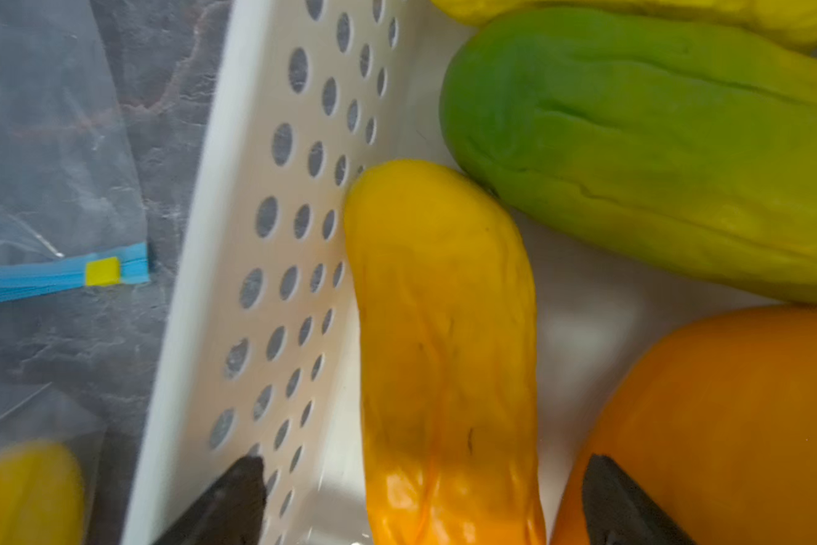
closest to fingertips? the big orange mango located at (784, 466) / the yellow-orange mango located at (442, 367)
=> The yellow-orange mango
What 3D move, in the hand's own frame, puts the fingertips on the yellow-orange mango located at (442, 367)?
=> Right 0.005 m, up 0.021 m and forward 0.013 m
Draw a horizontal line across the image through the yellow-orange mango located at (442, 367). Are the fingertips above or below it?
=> Below
